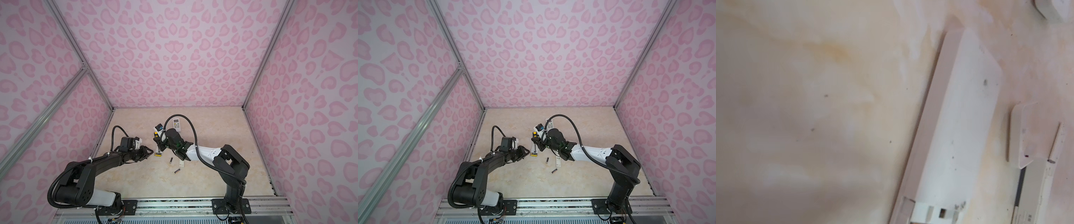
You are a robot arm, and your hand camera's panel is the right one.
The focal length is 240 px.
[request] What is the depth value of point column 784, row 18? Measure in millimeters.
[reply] ~89 millimeters
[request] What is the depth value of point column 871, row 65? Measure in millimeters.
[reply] ~114 millimeters
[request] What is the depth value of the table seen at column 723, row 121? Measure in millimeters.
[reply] ~78 millimeters
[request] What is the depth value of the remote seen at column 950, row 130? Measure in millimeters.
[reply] ~127 millimeters
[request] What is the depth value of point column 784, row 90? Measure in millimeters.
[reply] ~89 millimeters
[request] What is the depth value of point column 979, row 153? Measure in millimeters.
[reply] ~147 millimeters
